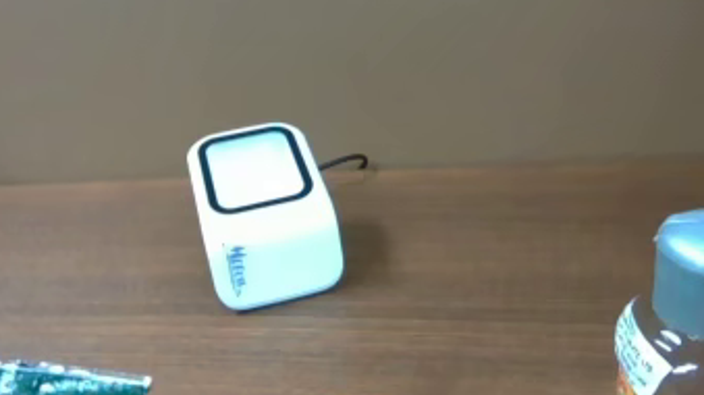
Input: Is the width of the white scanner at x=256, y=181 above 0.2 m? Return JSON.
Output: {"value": false}
